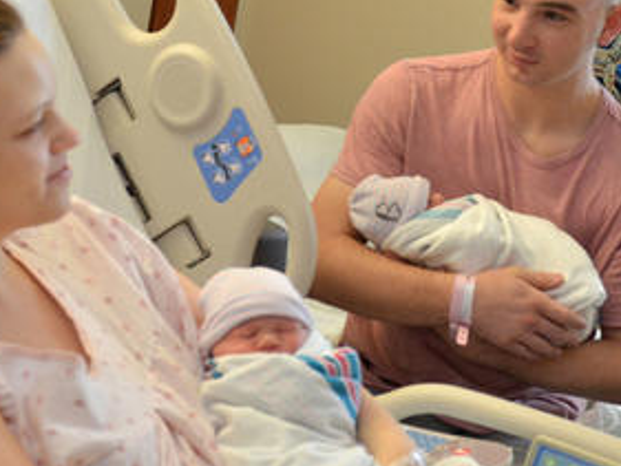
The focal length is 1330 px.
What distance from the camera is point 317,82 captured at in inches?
179

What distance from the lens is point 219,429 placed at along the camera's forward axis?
1541 millimetres

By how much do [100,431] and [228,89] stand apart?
0.91 meters

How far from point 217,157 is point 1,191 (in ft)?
2.87

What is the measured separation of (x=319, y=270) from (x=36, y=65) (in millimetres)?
921

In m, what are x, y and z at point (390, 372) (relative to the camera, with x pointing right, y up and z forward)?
(0.13, -0.24, 2.24)

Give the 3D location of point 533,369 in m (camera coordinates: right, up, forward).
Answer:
(0.36, -0.22, 2.10)

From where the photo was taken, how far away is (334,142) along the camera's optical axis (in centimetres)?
389

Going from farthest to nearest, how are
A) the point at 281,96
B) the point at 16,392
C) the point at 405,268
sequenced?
the point at 281,96 → the point at 405,268 → the point at 16,392

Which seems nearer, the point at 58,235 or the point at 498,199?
the point at 58,235

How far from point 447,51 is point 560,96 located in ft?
6.77

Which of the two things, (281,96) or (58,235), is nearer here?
(58,235)

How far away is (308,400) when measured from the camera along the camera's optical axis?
1504mm

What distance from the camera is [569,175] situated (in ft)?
7.15

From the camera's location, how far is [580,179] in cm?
217

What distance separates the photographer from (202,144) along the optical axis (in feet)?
7.07

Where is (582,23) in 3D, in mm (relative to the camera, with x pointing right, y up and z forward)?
(441, 342, 2127)

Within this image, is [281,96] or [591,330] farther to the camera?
[281,96]

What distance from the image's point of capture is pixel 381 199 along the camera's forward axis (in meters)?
2.14

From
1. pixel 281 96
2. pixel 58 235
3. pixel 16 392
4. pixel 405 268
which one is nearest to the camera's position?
pixel 16 392

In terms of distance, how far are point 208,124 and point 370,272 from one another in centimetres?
35

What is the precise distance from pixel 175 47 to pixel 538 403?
2.72 ft

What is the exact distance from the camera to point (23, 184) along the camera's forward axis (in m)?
1.29
